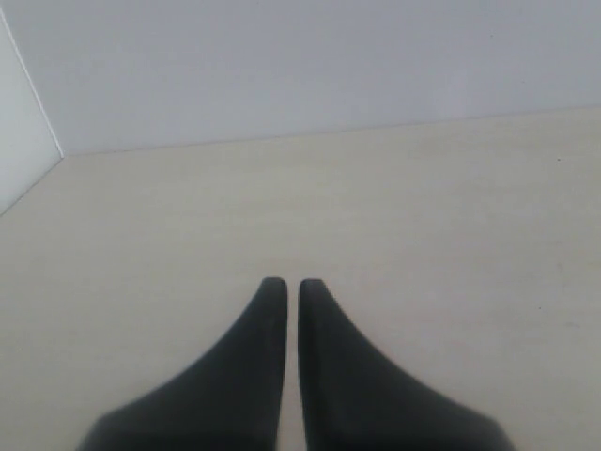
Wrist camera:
Operator: How far away does pixel (478, 124) sit from the point where this was shot? Report lengths in inches. No need to be exact. Leave out the unit.
Robot: 25
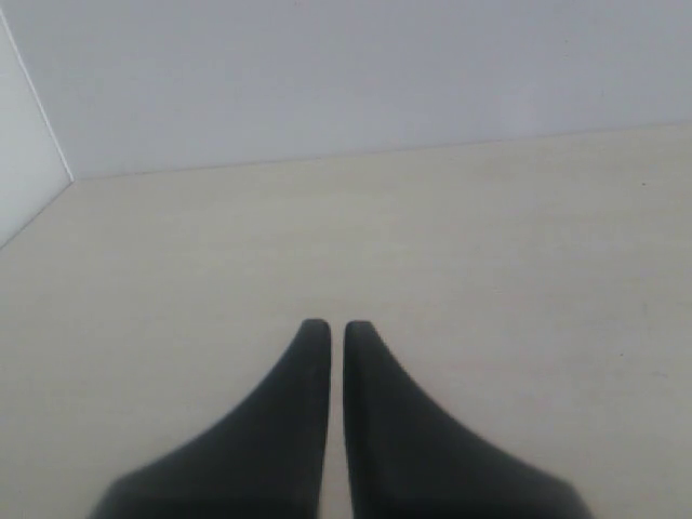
Operator: How far away does pixel (44, 308) sit from the point where this was shot? Report lengths in inches. No need to be exact. Leave out the unit.
Robot: 19
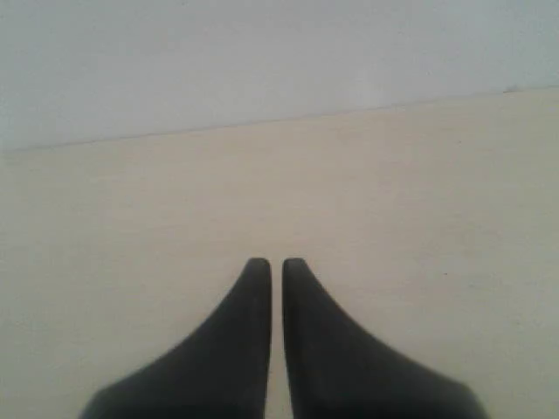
Operator: How far away does pixel (416, 86) sit from the point where this was shot? Report lengths in inches. No need to be exact. Leave out the unit.
Robot: 25
